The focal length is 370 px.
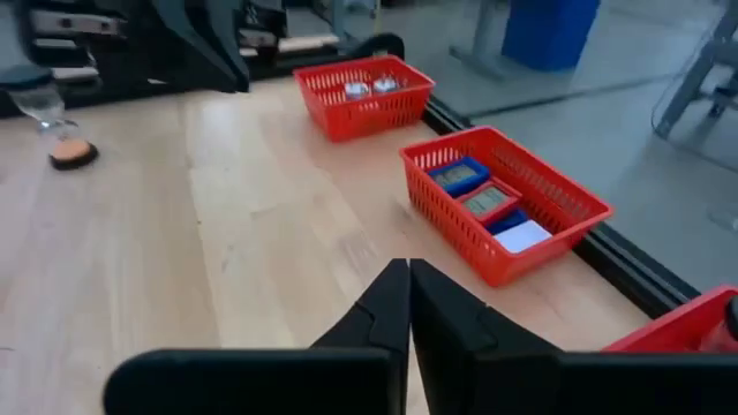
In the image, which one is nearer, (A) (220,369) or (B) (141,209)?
(A) (220,369)

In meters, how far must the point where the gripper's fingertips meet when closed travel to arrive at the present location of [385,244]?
0.23

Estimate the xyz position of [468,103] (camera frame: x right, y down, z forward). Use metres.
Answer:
(0.619, -0.677, 2.390)

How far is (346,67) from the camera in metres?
0.52

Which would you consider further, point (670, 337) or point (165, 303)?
point (165, 303)

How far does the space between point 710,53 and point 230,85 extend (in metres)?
2.52

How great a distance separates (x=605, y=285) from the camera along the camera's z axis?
1.016ft

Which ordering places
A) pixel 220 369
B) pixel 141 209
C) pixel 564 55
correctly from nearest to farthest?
pixel 220 369, pixel 141 209, pixel 564 55

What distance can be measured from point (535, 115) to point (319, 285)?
233.1cm

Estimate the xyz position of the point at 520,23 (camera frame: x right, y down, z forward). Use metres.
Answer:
(1.126, -1.404, 2.814)

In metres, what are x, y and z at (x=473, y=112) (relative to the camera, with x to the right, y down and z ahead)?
(0.622, -0.592, 2.292)

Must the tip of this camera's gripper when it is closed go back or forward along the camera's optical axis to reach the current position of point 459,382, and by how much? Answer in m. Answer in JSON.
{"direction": "back", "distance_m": 0.047}

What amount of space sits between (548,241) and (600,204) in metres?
0.07

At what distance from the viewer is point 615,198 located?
167.9 cm

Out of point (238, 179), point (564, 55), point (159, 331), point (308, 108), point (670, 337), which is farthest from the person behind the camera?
point (564, 55)

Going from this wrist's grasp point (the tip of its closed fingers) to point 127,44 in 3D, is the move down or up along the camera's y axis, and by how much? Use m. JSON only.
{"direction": "up", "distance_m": 0.129}

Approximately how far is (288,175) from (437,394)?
36.0 centimetres

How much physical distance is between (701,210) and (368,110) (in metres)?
1.87

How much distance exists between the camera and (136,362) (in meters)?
0.04

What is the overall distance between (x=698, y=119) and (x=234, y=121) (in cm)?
288.7

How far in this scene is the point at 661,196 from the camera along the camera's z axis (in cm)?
170.1

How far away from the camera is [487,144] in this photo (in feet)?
1.27

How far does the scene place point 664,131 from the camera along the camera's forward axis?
2.15 metres

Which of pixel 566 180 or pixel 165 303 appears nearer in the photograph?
pixel 165 303

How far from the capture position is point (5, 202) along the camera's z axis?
366 millimetres

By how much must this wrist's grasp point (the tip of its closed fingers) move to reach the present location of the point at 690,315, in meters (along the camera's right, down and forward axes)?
(0.183, 0.046, 0.116)

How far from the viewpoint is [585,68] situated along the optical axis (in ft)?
9.62
